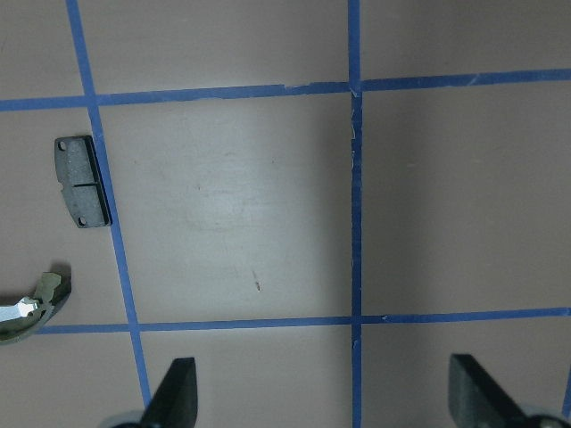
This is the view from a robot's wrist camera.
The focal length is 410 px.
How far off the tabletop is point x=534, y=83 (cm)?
0.0 cm.
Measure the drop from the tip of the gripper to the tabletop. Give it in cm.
25.2 cm.
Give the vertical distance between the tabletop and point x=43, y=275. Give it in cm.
1.6 cm.
